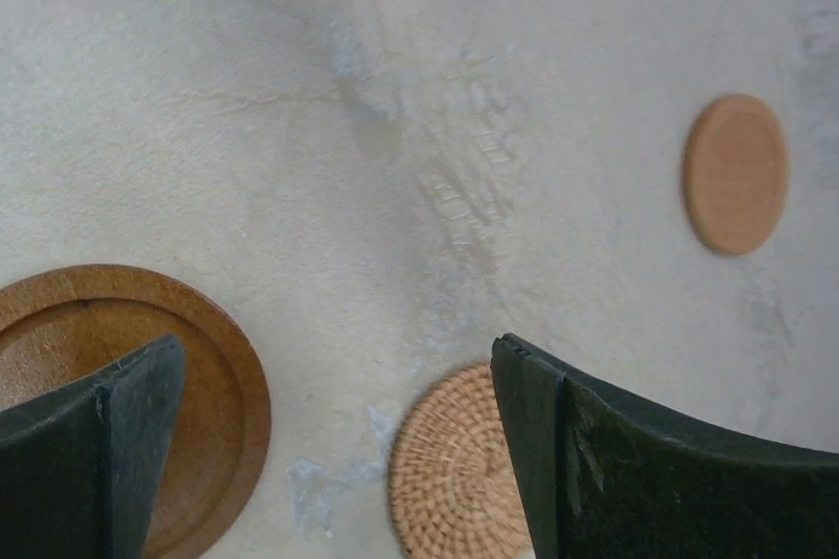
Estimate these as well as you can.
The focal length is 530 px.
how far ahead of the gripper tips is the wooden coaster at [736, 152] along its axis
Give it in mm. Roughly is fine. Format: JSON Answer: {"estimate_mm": 163}
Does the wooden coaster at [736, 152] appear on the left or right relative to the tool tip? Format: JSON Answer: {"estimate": "right"}
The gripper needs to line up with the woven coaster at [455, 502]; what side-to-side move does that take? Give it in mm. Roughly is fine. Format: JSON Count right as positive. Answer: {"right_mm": 52}
